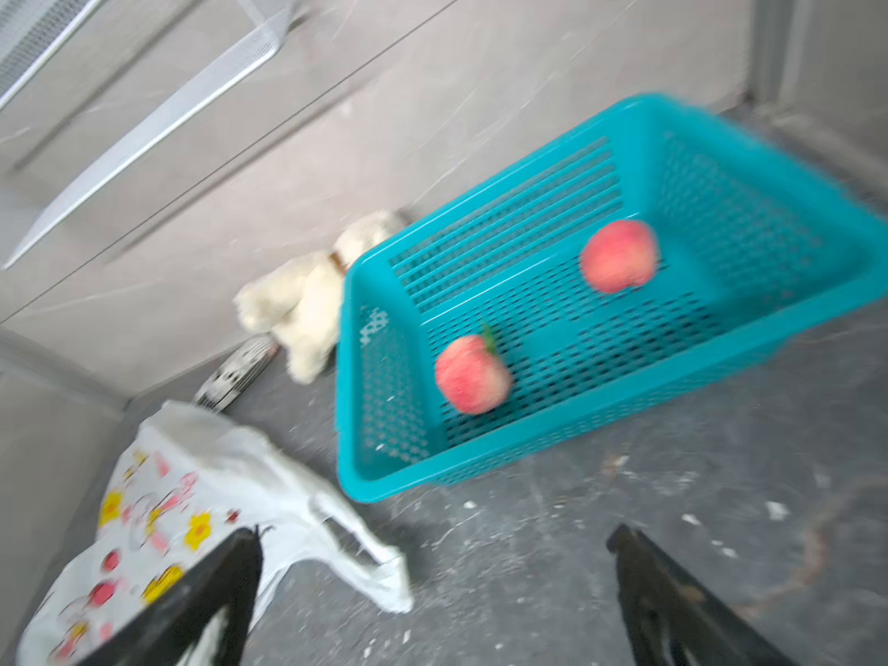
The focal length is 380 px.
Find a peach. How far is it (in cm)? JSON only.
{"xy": [621, 255], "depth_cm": 32.7}
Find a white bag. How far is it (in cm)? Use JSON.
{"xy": [202, 477], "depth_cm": 42.3}
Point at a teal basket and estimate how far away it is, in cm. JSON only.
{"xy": [778, 255], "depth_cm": 26.1}
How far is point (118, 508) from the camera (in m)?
0.458
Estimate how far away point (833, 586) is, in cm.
20.8
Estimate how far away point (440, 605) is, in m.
0.295
